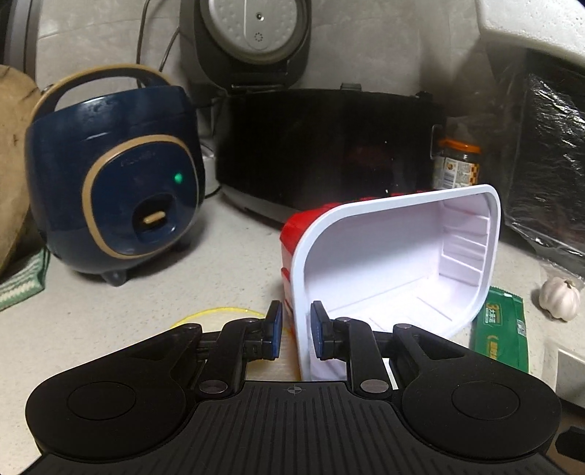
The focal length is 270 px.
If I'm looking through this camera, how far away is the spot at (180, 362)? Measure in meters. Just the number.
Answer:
0.070
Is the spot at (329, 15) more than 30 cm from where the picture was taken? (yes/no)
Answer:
Yes.
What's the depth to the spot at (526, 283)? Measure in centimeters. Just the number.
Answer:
22.8
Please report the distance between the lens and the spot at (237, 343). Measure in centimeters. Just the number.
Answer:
8.3
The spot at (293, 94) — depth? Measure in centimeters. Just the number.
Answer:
24.0
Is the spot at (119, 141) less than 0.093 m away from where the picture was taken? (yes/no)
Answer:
No.
